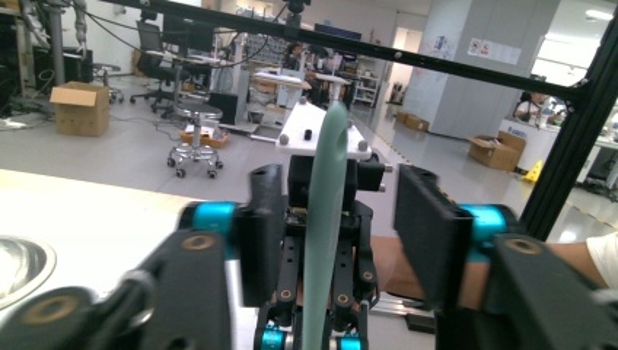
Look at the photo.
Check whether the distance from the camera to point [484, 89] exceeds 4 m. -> Yes.
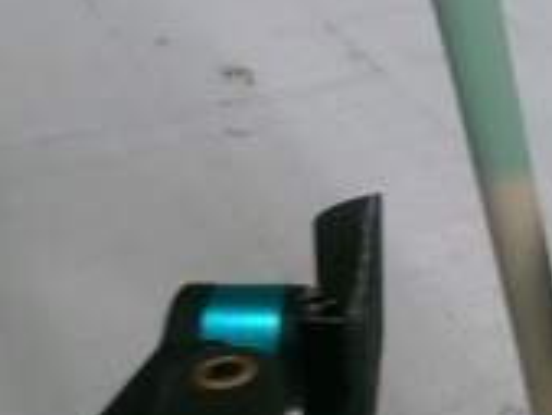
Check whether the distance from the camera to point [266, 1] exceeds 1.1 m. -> No.
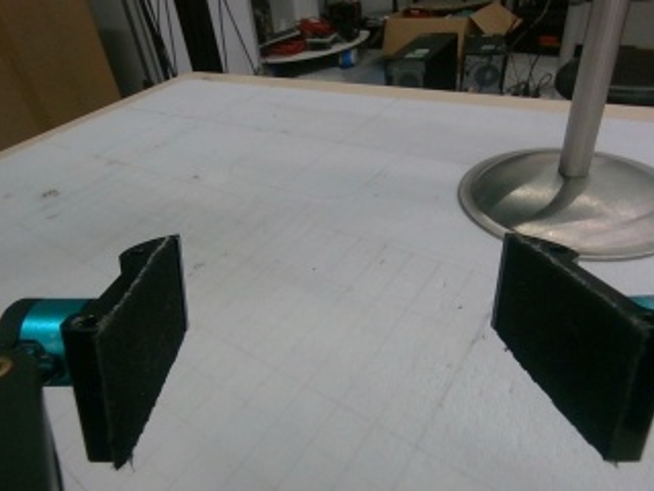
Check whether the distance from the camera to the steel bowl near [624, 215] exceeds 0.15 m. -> Yes.
